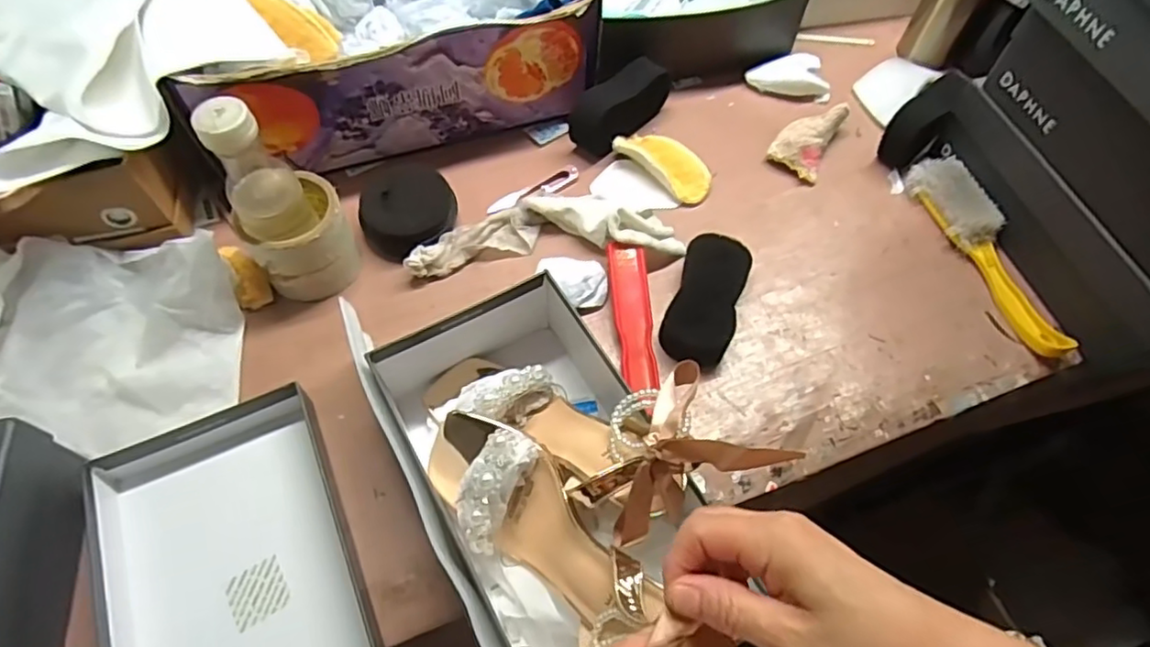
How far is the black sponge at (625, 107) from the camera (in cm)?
68.7
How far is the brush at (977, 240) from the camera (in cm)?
62.3
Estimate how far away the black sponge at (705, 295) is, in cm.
59.2
